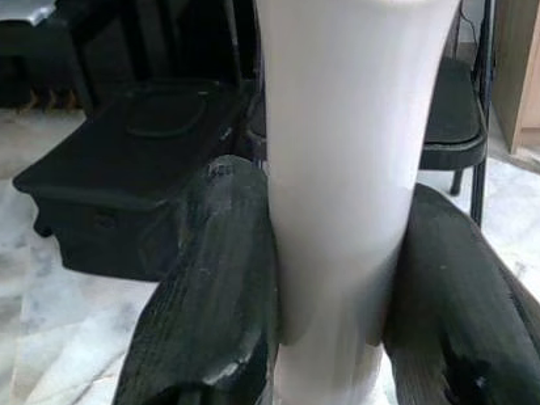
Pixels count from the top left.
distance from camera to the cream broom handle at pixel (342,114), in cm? 6.2
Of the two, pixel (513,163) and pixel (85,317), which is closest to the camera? pixel (85,317)
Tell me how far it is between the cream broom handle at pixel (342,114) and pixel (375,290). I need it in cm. 3.0
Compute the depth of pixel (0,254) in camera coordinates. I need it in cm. 122.7
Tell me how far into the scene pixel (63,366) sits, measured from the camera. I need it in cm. 99.3
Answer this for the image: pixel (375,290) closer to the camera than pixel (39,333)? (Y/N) Y
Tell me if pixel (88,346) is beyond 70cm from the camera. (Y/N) Y
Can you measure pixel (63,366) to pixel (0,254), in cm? 37.5
